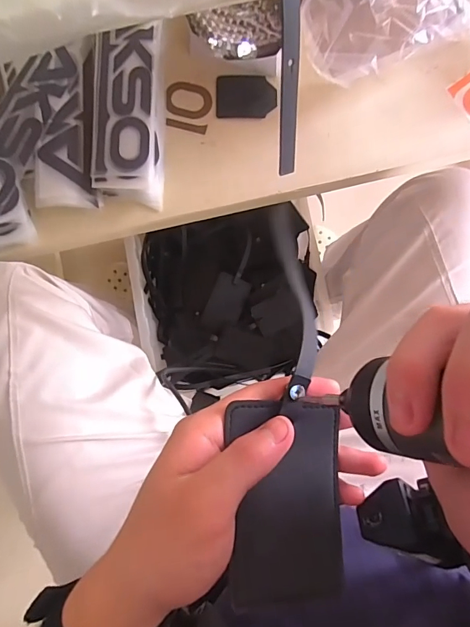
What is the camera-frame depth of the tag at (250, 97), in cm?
57.1
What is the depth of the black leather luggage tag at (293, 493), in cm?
21.2
